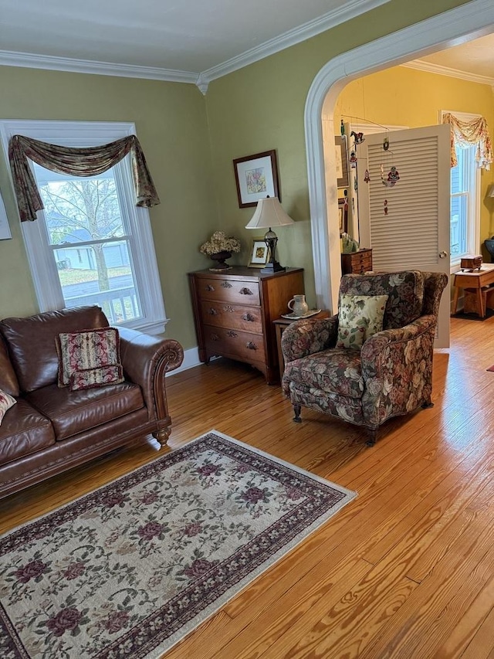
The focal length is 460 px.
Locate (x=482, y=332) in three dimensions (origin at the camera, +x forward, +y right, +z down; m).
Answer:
(4.73, 2.42, 0.03)

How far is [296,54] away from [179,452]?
10.1ft

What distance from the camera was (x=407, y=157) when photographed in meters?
4.02

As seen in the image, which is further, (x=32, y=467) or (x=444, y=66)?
(x=444, y=66)

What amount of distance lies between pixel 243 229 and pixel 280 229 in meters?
0.50

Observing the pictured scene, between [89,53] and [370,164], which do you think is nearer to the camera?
[89,53]

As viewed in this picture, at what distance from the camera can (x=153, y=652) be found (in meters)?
1.62

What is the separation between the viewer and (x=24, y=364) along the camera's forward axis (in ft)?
10.1

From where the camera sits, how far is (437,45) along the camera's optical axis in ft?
9.09

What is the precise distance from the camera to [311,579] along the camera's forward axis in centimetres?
187

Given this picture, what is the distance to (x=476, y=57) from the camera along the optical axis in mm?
4789

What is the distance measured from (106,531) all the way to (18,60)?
322 cm

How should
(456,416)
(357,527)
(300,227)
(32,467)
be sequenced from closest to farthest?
(357,527), (32,467), (456,416), (300,227)

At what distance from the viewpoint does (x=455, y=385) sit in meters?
3.51

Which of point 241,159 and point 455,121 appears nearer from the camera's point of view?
point 241,159

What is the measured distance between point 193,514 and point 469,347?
3186 millimetres

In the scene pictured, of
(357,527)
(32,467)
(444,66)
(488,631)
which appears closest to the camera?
(488,631)

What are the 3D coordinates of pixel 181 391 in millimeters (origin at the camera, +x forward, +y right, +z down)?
(4000, -568, 538)

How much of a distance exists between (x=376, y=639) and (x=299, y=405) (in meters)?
1.68

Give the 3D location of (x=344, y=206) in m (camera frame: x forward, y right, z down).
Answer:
(4.24, 0.90, -1.13)

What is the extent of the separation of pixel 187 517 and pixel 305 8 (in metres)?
3.20

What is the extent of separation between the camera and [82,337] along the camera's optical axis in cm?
312

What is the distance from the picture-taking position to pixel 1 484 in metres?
2.46
